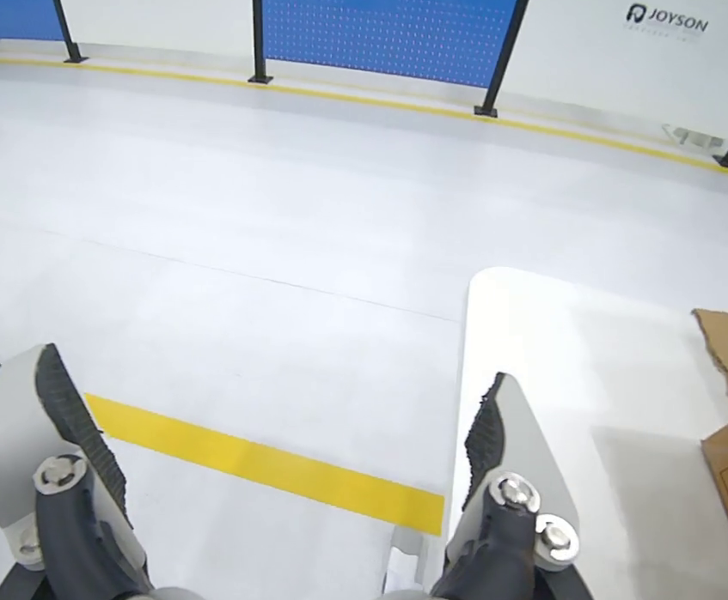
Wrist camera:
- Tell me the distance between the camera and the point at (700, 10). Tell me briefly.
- Depth: 2.27 meters.
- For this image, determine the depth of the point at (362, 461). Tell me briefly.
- I'd estimate 0.96 meters.
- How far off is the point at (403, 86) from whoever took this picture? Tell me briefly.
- Depth: 2.68 meters.
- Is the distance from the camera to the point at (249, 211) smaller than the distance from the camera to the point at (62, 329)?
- no
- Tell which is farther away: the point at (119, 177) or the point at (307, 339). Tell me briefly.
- The point at (119, 177) is deeper.
